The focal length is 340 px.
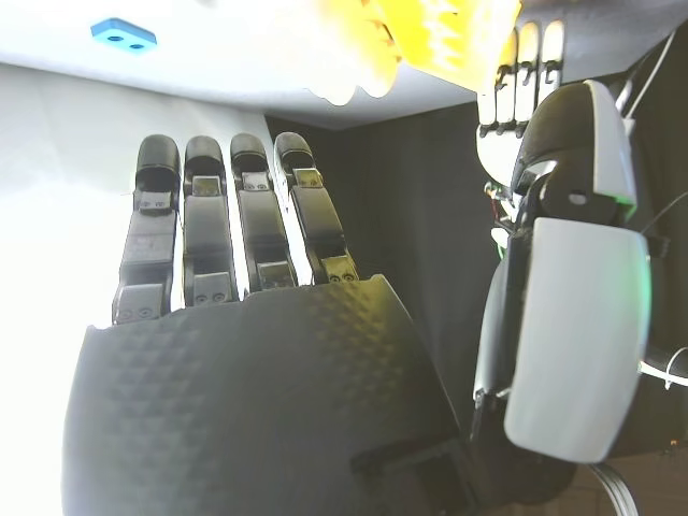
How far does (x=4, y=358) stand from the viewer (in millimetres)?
294

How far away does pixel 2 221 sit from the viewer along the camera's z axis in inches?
11.69
